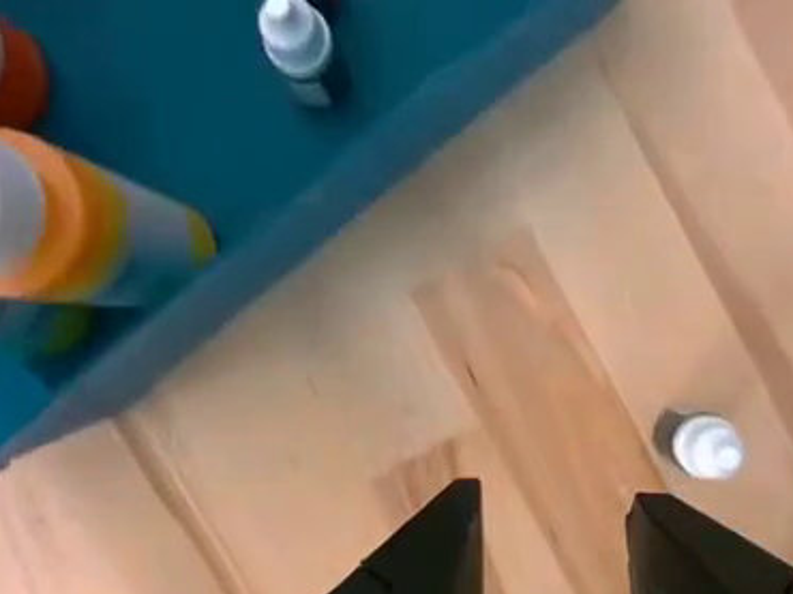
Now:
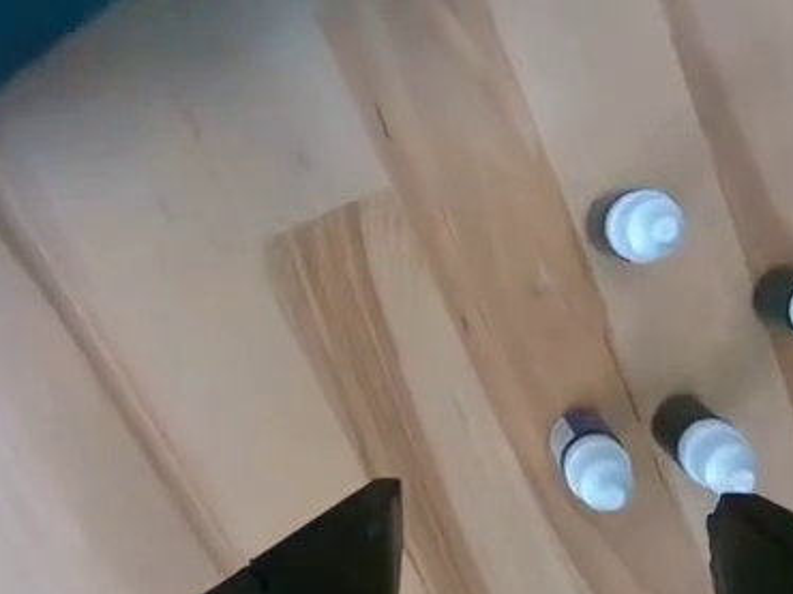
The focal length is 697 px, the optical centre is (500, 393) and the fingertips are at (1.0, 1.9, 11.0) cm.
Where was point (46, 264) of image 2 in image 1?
[191, 511]
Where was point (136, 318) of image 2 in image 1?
[265, 550]
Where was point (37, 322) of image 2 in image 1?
[179, 556]
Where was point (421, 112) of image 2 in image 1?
[502, 362]
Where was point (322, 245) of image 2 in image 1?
[425, 477]
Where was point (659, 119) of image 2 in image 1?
[706, 340]
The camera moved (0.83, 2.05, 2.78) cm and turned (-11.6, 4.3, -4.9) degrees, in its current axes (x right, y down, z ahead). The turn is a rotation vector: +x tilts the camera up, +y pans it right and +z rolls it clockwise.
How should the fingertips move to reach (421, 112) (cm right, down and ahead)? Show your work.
Match in image 1: (502, 362)
Lens distortion: small
Without the rotation = (502, 362) rotated by (11.6, -4.3, 4.9) degrees = (458, 215)
Disparity in y = 215 − 112 = 103 px
Pixels from centre = 215 − 393 = -178 px
Depth = (focal length × move down − pixels from centre × move ahead) / disparity = (697 × 2.05 − (-178) × 2.78) / 103 = (1428.85 − (-494.84)) / 103 = 1923.69 / 103 = 18.7 cm
Right of the camera = (x − centre x) × depth / focal length = (421 − 500) × 18.7 / 697 = -2.1 cm
Down from the camera = (y − centre y) × depth / focal length = (112 − 393) × 18.7 / 697 = -7.5 cm
From the fingertips = (right, down, depth) − fingertips = (-2.1, -7.5, 18.7) − (1.0, 1.9, 11.0) = (-3.1, -9.4, 7.7) cm
If I closed now, would that point be between the fingertips? no
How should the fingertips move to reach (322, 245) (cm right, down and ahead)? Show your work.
Match in image 1: (425, 477)
Lens distortion: small
Without the rotation = (425, 477) rotated by (11.6, -4.3, 4.9) degrees = (371, 327)
Disparity in y = 327 − 245 = 82 px
Pixels from centre = 327 − 393 = -66 px
Depth = (focal length × move down − pixels from centre × move ahead) / disparity = (697 × 2.05 − (-66) × 2.78) / 82 = (1428.85 − (-183.48)) / 82 = 1612.33 / 82 = 19.7 cm
Right of the camera = (x − centre x) × depth / focal length = (322 − 500) × 19.7 / 697 = -5.0 cm
Down from the camera = (y − centre y) × depth / focal length = (245 − 393) × 19.7 / 697 = -4.2 cm
From the fingertips = (right, down, depth) − fingertips = (-5.0, -4.2, 19.7) − (1.0, 1.9, 11.0) = (-6.0, -6.1, 8.7) cm
If I closed now, would that point be between the fingertips? no
